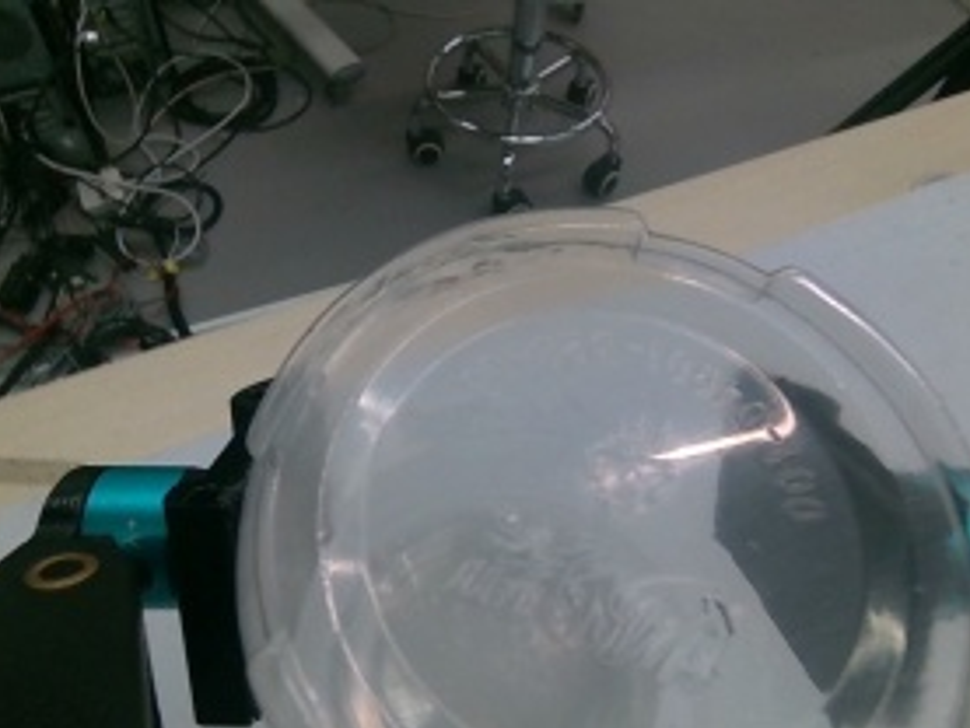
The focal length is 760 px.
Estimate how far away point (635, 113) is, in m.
1.455
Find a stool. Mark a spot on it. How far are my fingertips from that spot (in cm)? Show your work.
Where the fingertips would meet: pixel (523, 469), depth ≈ 11.4 cm
Stool: pixel (516, 82), depth ≈ 124.9 cm
Forward = object depth - fingertip depth = 124.9 - 11.4 = 113.5 cm
Right of the fingertips ≈ 8.5 cm
Down from the fingertips ≈ -56.4 cm
Distance = √(forward² + right² + down²) = √(113.5² + 8.5² + (-56.4)²) = 127.0 cm
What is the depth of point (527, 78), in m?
1.244
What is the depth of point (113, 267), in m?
1.234
